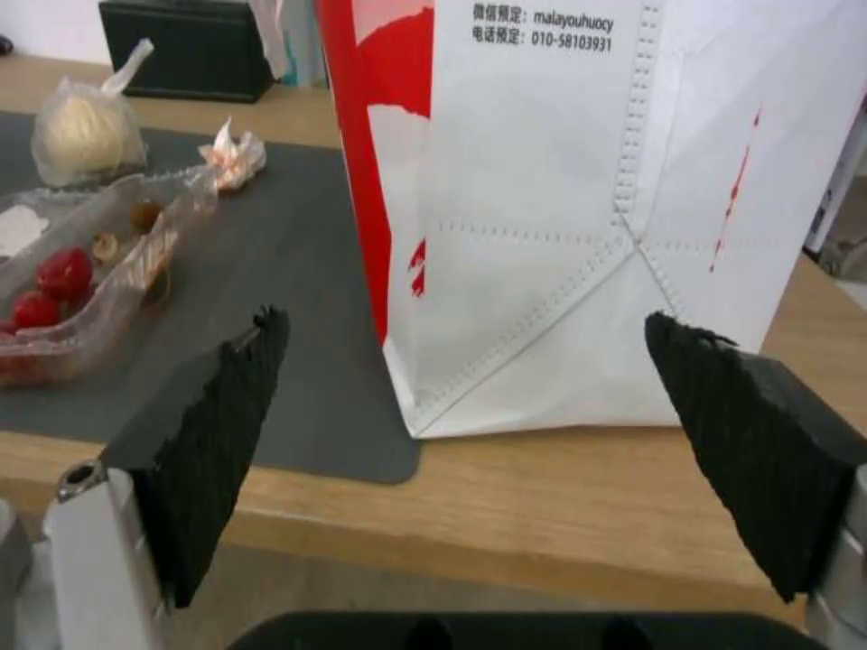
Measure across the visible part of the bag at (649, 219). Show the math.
True size ≈ 23.9 cm
Opposite edges: (357, 219), (813, 219)
Size in the image = 813 - 357 = 456 px
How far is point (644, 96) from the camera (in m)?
0.188
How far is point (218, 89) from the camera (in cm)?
65.7
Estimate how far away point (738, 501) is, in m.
0.094
